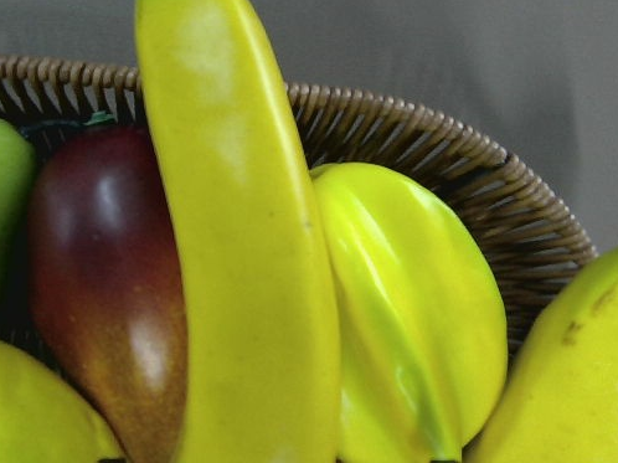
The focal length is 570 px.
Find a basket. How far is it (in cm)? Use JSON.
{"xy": [426, 133], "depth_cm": 17.3}
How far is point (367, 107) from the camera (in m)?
0.169
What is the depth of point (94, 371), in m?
0.157
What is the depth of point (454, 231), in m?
0.153
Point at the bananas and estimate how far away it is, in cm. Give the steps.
Location: (226, 240)
Opposite edges: (168, 208), (313, 194)
Size in pixels = √((313 − 168)² + (208 − 194)²) = 146 px
Physical size ≈ 3.4 cm
Distance from the camera = focal length × physical size / size in pixels = 570 × 3.4 / 146 = 13.3 cm
